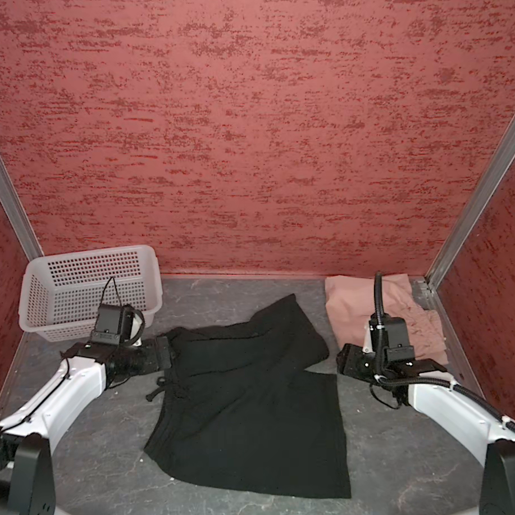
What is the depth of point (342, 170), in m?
0.991
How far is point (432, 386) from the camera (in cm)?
60.0
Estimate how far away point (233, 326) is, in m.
1.107
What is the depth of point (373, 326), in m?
0.737
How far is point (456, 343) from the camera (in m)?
1.150
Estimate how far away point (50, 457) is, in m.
0.464
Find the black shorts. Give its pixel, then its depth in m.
(248, 403), 0.952 m
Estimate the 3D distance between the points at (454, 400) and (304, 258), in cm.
71.8
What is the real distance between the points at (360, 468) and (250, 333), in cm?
41.2
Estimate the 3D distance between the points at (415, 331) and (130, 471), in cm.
78.3
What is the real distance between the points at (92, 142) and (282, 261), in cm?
60.8
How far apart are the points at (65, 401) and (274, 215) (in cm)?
75.8
